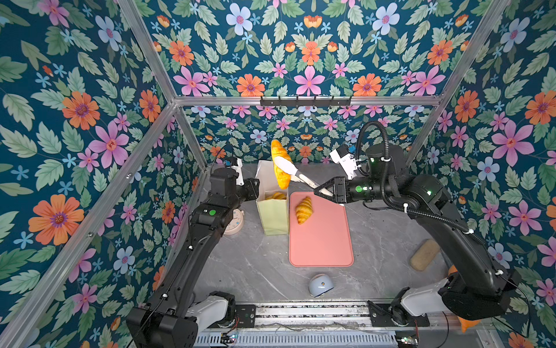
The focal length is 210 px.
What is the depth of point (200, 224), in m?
0.495
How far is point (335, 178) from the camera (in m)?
0.519
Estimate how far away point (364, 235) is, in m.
0.962
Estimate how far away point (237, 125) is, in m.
1.068
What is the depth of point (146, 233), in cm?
83.0
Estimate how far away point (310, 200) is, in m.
1.060
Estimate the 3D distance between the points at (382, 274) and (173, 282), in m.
0.758
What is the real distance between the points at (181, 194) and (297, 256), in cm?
65.8
